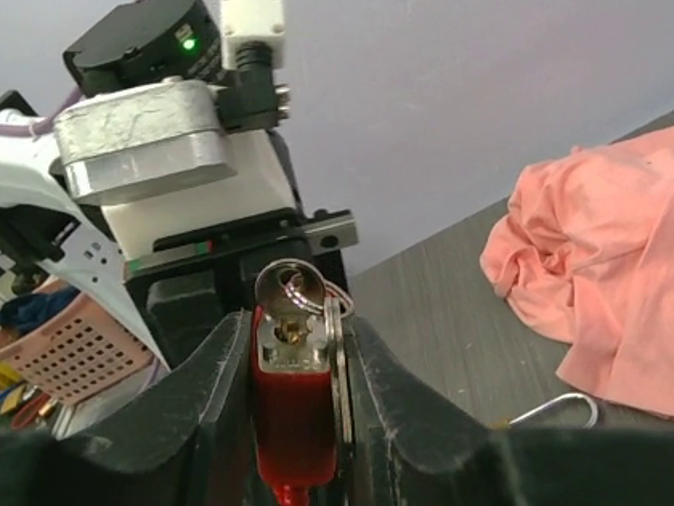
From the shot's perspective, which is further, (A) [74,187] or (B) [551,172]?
(B) [551,172]

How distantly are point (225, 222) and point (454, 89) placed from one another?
2.117 feet

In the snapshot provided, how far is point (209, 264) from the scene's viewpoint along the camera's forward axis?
199mm

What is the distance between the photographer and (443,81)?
79.0 centimetres

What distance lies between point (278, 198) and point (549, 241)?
499mm

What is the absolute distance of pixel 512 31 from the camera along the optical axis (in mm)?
755

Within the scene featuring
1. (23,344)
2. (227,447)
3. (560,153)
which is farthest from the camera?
(23,344)

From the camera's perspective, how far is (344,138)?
83.7 centimetres

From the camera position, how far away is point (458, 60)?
77.6 centimetres

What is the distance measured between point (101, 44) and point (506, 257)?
0.519m

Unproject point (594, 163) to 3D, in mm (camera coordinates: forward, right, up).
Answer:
(614, 246, 86)

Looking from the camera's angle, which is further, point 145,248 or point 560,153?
point 560,153

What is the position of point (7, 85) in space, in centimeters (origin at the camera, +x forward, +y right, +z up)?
(79.6, -43.0, 21.8)

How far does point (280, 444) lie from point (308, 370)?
0.016 m

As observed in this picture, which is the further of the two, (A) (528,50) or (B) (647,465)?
(A) (528,50)

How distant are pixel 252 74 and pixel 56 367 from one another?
1016 mm

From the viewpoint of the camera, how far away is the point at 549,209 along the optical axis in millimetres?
633

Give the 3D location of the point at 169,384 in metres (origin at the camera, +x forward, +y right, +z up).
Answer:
(0.097, -0.026, -0.020)

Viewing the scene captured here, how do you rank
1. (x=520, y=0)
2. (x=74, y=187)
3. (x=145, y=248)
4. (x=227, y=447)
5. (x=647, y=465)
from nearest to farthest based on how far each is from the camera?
(x=647, y=465) < (x=227, y=447) < (x=74, y=187) < (x=145, y=248) < (x=520, y=0)

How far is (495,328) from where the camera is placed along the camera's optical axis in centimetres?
66.0

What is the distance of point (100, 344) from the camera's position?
3.329 feet

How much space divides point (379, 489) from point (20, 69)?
863mm

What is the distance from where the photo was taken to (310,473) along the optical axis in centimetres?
12.7
